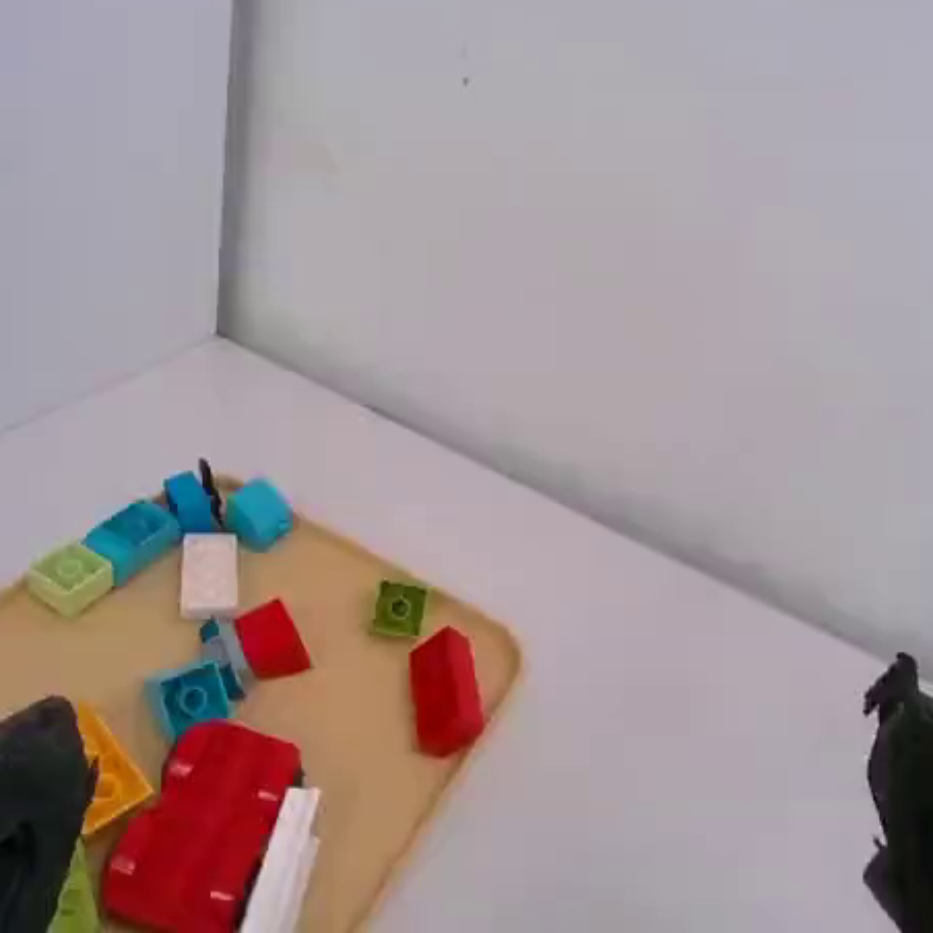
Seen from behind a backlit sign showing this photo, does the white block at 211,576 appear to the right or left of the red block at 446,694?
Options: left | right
right
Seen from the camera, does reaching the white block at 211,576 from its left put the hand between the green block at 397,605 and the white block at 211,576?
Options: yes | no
no
